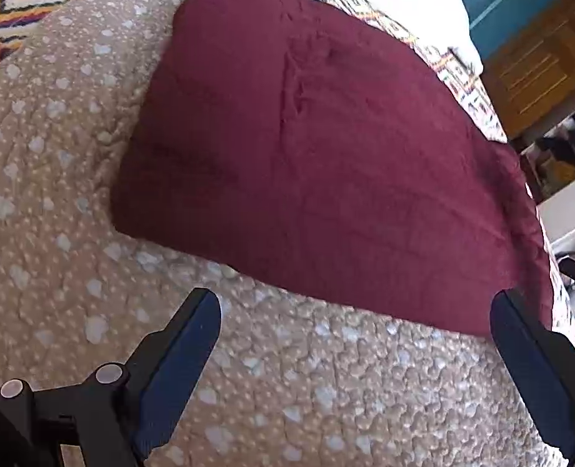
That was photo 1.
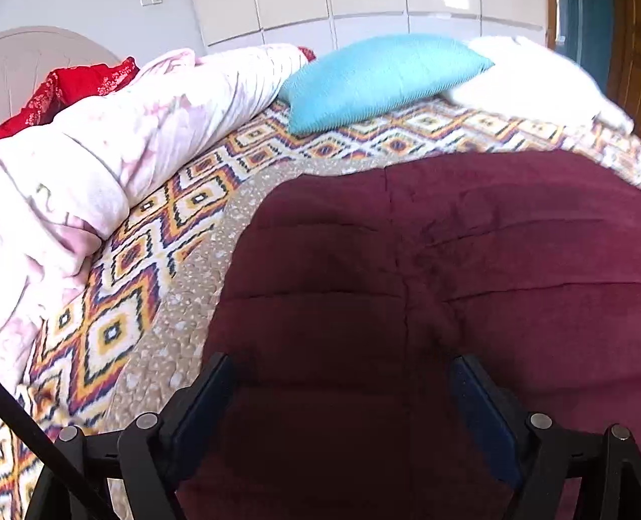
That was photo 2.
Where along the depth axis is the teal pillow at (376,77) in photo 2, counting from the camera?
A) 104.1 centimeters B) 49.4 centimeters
B)
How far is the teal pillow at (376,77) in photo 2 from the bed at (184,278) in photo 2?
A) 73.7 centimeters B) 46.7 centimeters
B)
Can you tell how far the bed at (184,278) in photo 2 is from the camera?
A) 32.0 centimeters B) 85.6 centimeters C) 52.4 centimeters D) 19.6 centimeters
A)
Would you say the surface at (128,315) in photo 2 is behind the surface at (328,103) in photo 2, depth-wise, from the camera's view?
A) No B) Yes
A)
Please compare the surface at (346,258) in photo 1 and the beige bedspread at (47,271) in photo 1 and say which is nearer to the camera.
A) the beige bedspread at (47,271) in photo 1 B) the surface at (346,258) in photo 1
A)
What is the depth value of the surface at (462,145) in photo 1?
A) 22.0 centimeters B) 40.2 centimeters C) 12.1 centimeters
B)
